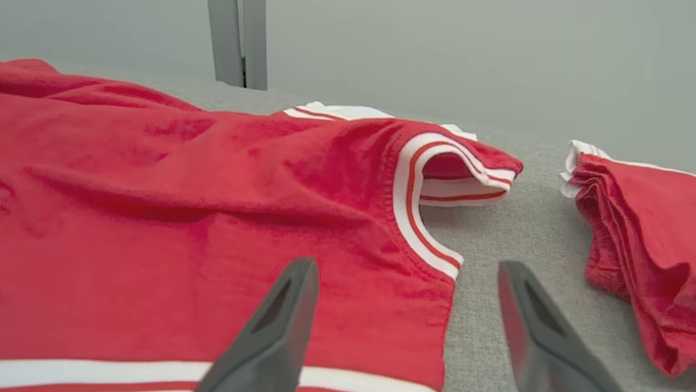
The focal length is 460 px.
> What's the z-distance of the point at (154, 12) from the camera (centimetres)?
68.0 centimetres.
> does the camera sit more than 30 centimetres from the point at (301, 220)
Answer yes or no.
No.
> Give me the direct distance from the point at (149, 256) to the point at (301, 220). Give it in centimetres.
6.9 centimetres.
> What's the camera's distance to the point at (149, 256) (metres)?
0.211 metres.
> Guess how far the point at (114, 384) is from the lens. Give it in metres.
0.164 metres.
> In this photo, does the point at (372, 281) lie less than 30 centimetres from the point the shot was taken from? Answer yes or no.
Yes.
